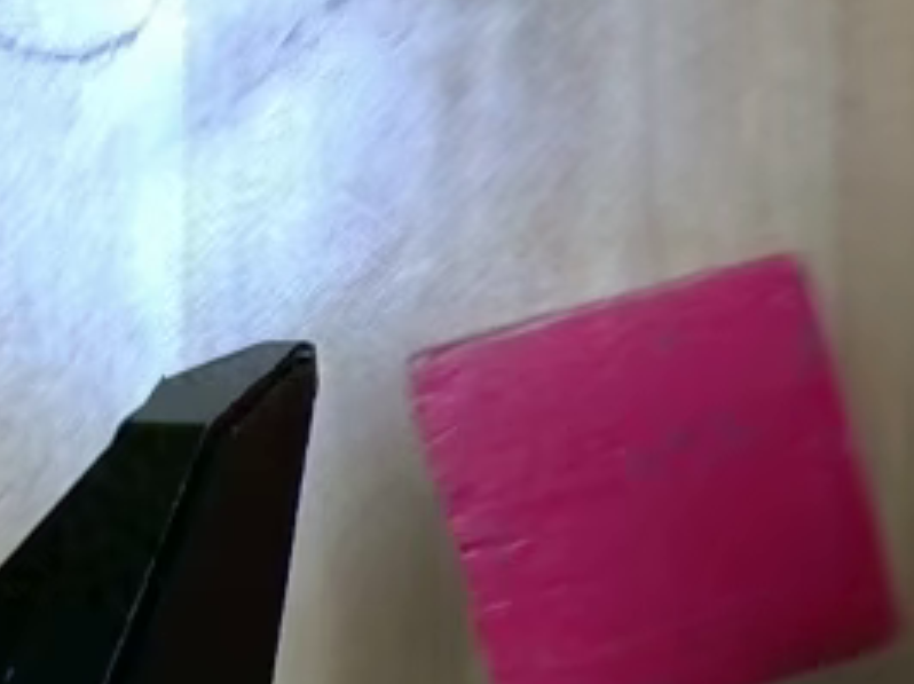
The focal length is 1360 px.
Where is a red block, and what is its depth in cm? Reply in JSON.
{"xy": [647, 476], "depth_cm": 16.4}
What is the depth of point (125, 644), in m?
0.08
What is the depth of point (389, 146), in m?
0.17
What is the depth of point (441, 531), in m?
0.16
